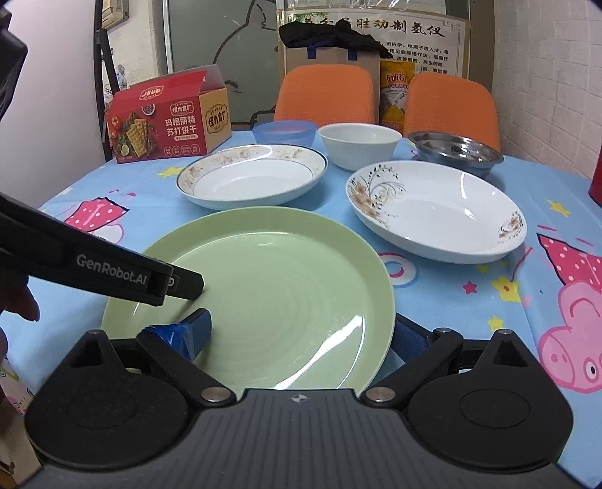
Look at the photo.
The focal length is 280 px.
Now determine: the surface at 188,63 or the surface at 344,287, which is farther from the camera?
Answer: As for the surface at 188,63 and the surface at 344,287, the farther away is the surface at 188,63.
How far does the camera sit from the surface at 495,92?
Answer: Seen from the camera, the surface at 495,92 lies at a depth of 97.1 cm.
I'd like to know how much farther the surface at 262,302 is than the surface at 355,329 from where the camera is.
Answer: Behind the surface at 355,329, at a greater camera distance, sits the surface at 262,302, by 2.2 cm.
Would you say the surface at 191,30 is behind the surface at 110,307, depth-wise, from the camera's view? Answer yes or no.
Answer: yes
